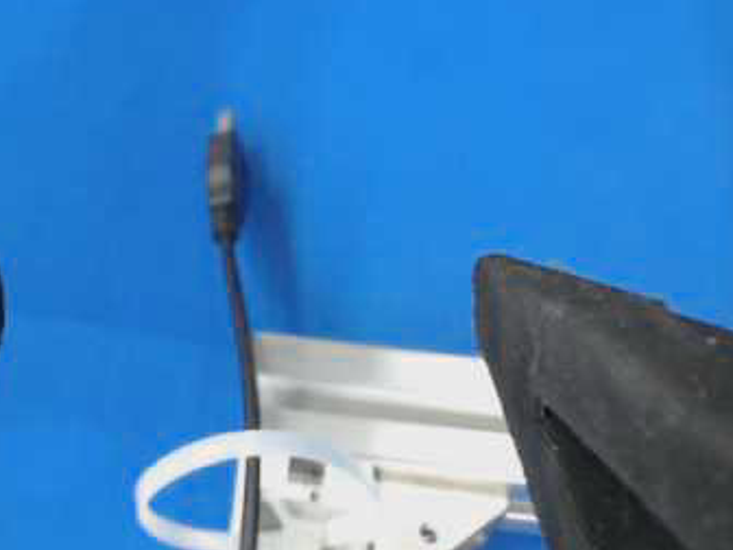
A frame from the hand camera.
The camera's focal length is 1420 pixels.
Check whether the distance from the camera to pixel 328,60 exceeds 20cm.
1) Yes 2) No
1
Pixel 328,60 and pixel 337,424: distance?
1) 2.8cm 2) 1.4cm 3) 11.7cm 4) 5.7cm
3
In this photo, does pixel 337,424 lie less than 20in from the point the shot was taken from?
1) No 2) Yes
2
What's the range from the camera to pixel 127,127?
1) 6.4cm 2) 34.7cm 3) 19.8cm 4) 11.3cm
2
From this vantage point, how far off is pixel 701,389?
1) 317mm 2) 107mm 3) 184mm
2
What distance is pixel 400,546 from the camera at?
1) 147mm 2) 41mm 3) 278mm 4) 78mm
3
